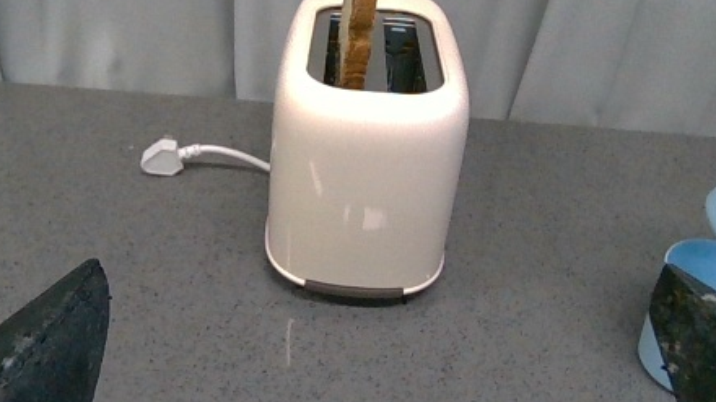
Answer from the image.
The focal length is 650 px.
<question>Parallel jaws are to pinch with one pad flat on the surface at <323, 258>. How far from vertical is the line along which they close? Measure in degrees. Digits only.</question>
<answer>88</answer>
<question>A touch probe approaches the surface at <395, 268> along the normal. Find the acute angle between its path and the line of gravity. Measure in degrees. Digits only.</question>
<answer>88</answer>
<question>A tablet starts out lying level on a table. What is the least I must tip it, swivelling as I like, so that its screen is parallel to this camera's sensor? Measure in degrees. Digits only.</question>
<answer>53</answer>
